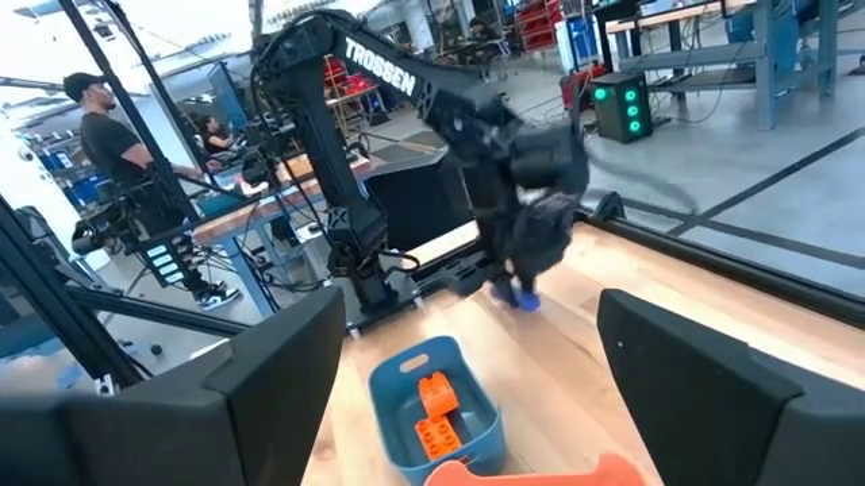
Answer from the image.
The gripper tips — how far from the blue tray @ (434, 357)? Tell me briefly.
The blue tray @ (434, 357) is 39.0 centimeters away.
